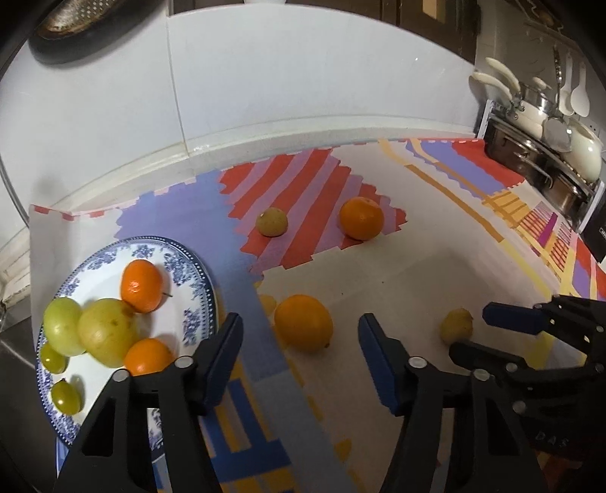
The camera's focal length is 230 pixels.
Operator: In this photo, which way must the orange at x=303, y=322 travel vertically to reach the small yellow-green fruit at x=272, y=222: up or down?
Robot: up
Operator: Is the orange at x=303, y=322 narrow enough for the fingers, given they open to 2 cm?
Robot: no
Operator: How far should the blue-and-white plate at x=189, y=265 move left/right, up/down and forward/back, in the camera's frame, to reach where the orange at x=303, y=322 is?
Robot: right by 9.5 cm, then down by 3.1 cm, then back by 4.8 cm
